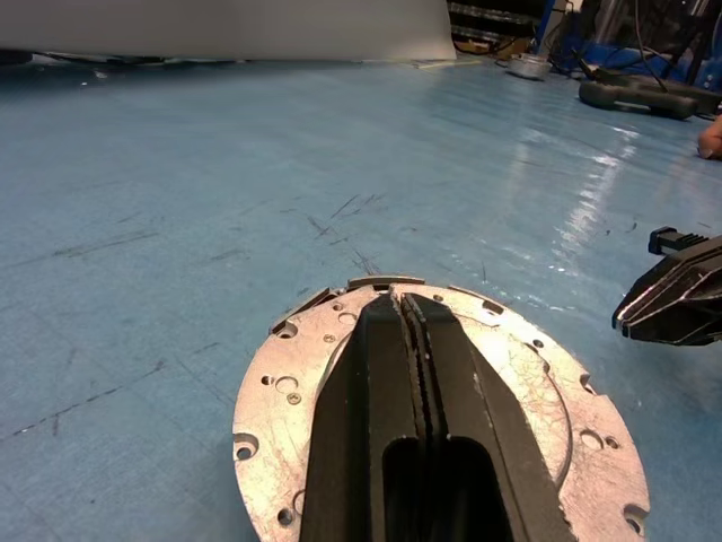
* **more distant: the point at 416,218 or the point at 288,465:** point at 416,218
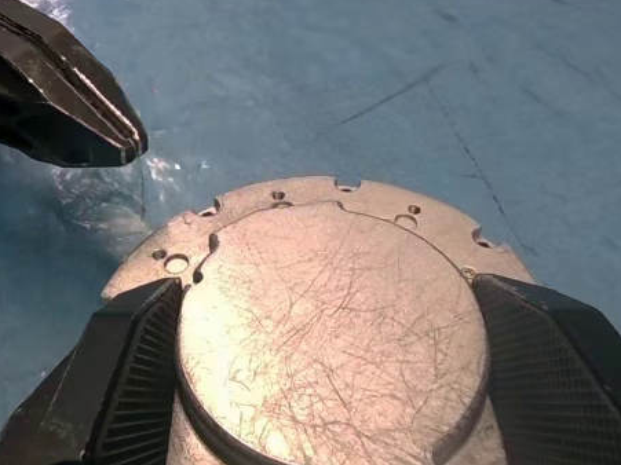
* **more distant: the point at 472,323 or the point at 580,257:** point at 580,257
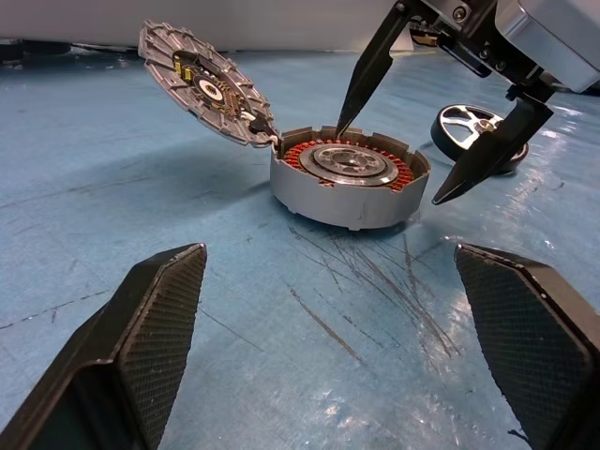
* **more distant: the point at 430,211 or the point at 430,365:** point at 430,211
